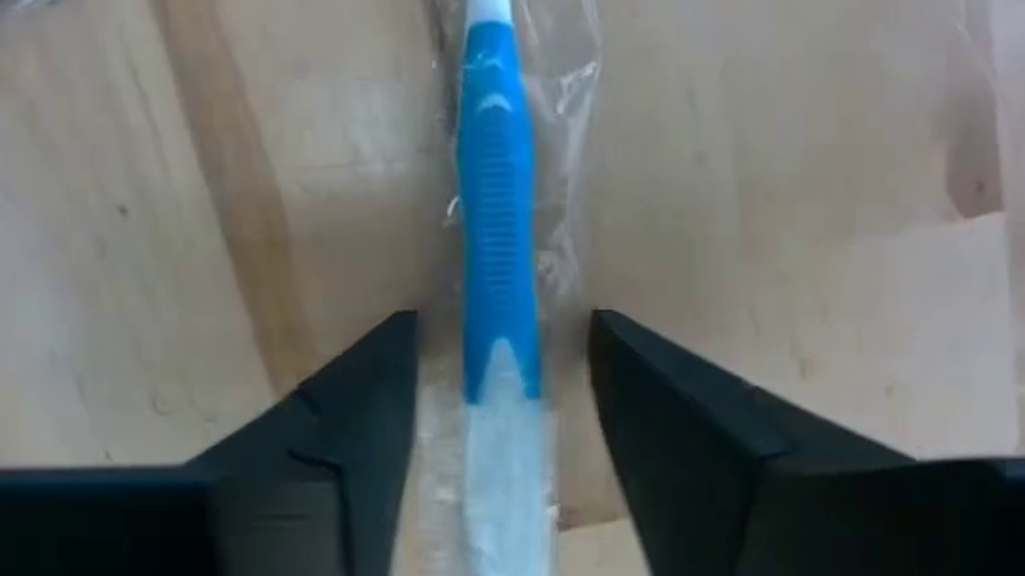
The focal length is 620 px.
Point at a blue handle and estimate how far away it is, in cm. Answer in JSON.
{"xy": [493, 112], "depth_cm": 8.4}
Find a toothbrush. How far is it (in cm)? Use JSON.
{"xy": [506, 507], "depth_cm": 9.6}
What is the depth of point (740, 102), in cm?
9.2
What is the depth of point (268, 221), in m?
0.099
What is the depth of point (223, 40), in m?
0.093
